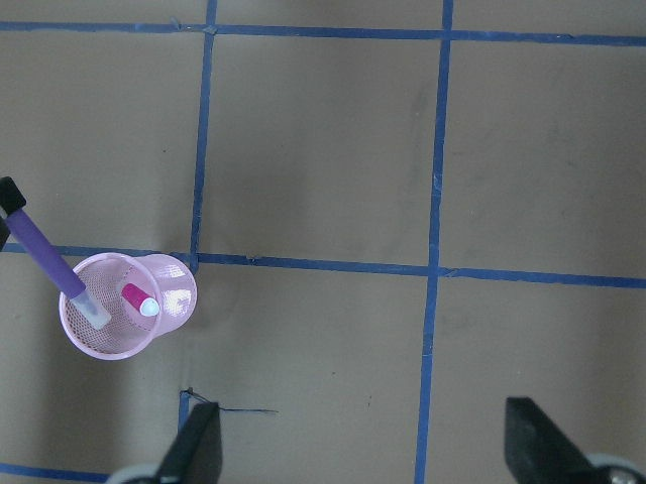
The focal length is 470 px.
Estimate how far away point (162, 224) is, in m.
0.494
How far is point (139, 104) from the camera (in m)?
0.496
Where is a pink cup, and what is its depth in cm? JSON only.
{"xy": [159, 274], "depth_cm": 41.7}
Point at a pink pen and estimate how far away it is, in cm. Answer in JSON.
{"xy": [142, 301], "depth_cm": 38.2}
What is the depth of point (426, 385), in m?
0.476
